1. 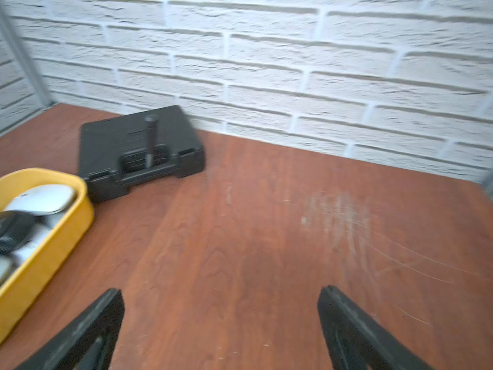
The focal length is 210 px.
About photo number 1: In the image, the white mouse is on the left.
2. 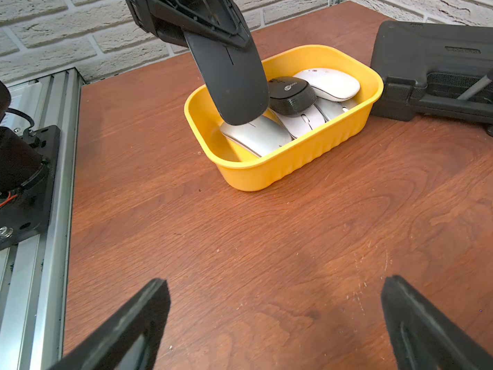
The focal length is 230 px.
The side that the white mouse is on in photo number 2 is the right.
